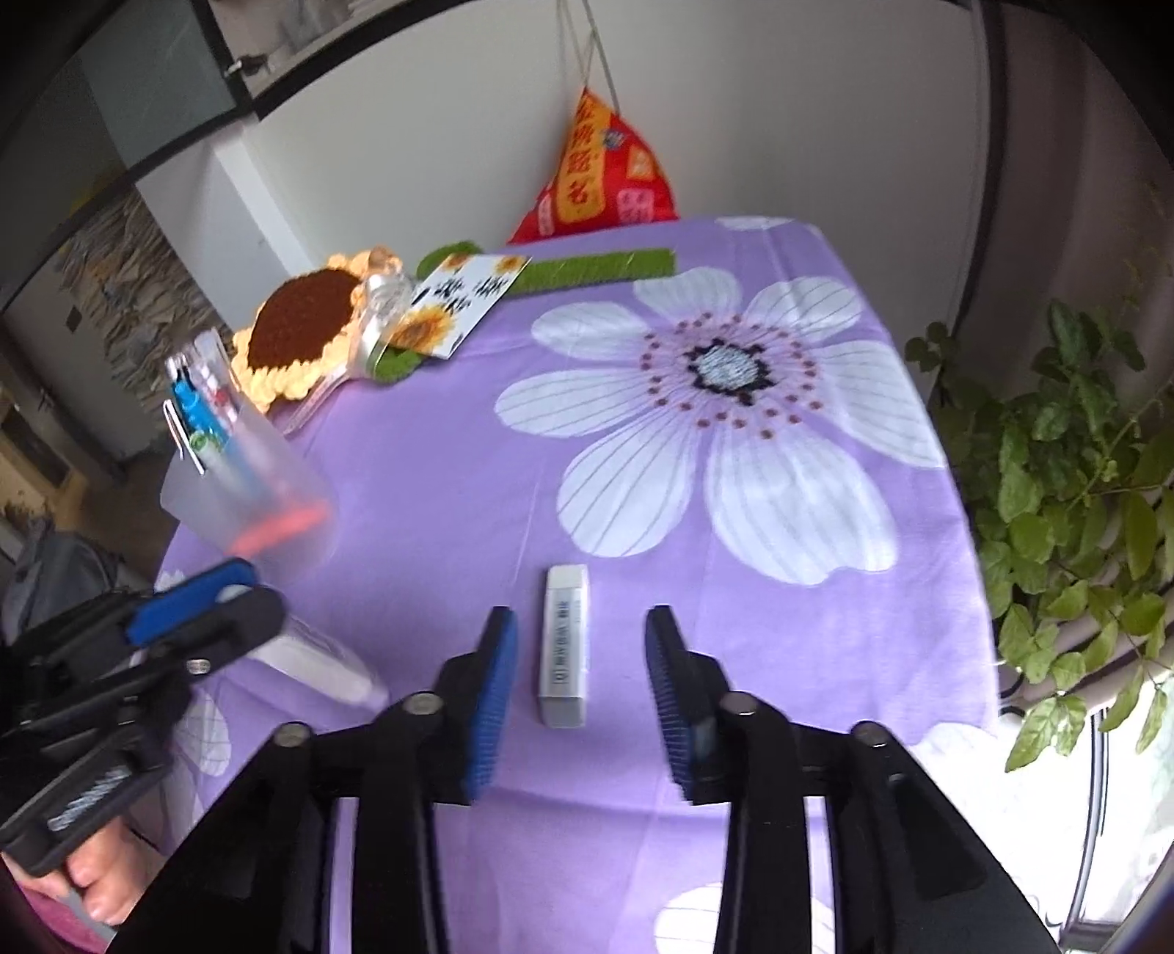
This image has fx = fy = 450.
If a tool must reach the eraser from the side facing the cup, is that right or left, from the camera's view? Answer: left
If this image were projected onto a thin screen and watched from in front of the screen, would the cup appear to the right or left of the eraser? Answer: left
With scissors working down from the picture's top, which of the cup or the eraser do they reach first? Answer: the cup
